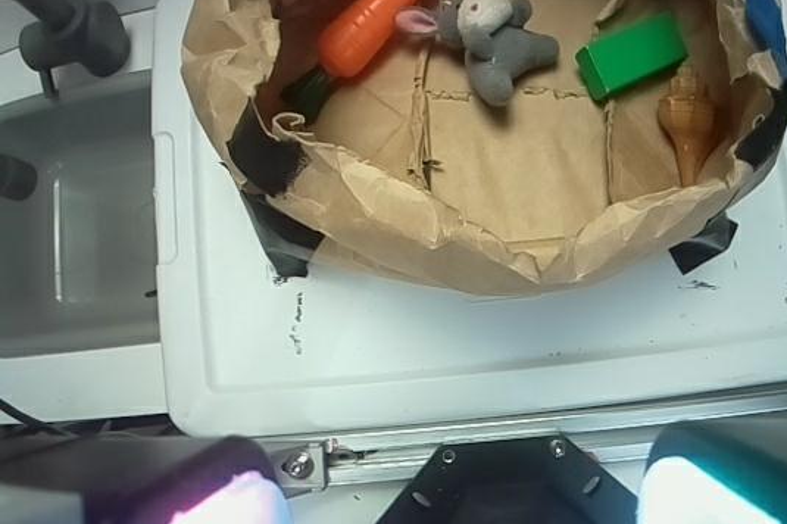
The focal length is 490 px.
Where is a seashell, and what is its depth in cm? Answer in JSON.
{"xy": [686, 119], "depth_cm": 26.2}
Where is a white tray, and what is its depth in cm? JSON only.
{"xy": [484, 333], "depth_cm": 27.9}
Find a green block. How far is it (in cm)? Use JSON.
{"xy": [630, 58], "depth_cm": 26.6}
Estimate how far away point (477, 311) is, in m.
0.28
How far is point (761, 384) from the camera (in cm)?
27.5
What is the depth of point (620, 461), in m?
0.27
